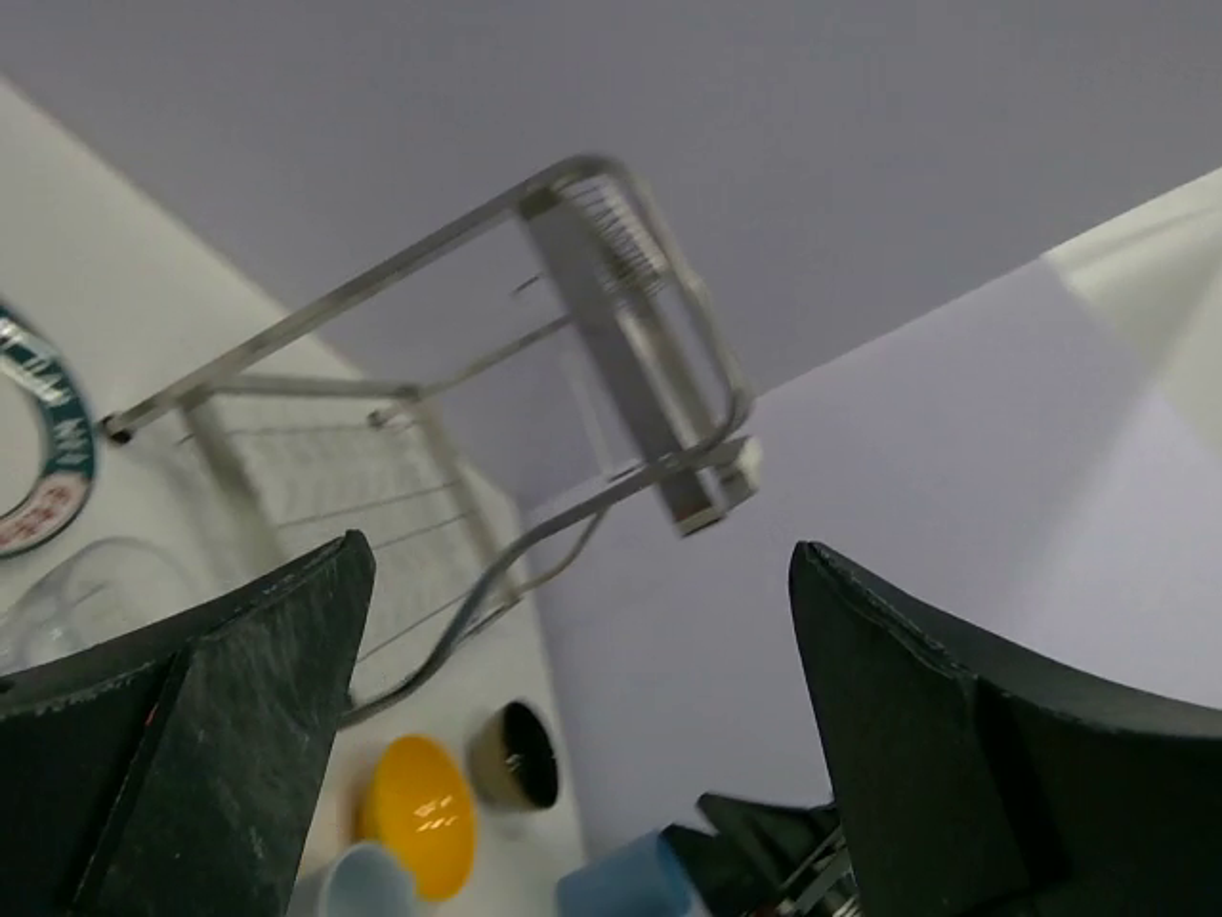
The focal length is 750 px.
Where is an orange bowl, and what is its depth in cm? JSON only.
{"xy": [417, 810], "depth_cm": 62.6}
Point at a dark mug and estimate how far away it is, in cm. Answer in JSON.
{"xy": [510, 755], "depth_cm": 78.9}
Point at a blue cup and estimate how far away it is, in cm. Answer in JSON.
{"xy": [638, 879], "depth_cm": 75.6}
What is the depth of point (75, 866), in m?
0.07
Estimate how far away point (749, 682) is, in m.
0.96
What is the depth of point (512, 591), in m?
0.88
